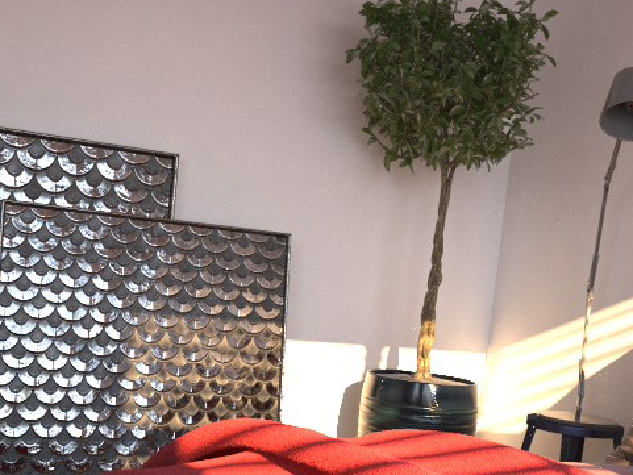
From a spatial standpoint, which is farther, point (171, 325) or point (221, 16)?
point (221, 16)

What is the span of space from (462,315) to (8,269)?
1.91m

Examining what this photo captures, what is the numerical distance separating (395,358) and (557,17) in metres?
1.52

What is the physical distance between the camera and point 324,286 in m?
4.48

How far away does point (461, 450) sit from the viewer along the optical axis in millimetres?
2209

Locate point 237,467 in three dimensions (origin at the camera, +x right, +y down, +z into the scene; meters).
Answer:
(-0.14, 0.42, 2.13)

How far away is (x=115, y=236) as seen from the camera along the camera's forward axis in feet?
12.8

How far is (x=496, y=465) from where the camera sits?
209cm

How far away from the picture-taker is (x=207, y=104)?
423 centimetres

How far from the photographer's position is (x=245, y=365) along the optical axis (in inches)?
161

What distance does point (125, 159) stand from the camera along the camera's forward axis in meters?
4.01

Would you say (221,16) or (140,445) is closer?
(140,445)

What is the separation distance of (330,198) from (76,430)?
133 cm

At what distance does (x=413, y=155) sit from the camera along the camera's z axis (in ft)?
14.3

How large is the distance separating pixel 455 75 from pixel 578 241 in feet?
2.82

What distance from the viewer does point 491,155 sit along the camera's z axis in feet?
13.5

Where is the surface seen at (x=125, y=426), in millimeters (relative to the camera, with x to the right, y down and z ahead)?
(-630, 628, 3868)

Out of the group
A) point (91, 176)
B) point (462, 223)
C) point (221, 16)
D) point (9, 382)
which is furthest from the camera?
point (462, 223)

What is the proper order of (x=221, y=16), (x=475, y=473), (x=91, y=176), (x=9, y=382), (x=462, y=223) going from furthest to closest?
(x=462, y=223), (x=221, y=16), (x=91, y=176), (x=9, y=382), (x=475, y=473)

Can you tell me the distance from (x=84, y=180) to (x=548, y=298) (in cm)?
185

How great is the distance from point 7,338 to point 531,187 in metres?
2.18

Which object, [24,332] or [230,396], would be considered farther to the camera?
[230,396]

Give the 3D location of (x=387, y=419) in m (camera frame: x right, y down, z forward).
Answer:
(0.25, 0.65, 4.11)
